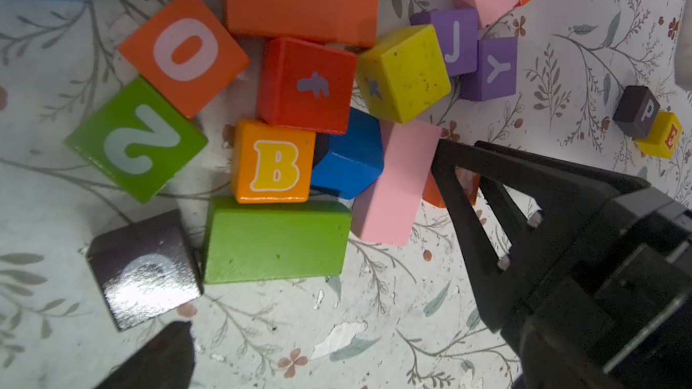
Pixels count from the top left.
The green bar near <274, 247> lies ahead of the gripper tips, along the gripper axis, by 1.8 inches.
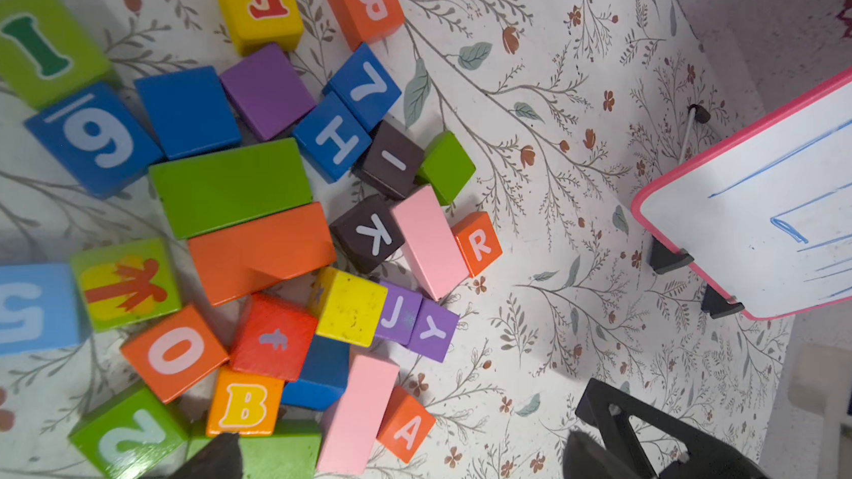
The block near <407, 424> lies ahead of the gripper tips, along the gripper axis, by 3.0 inches.
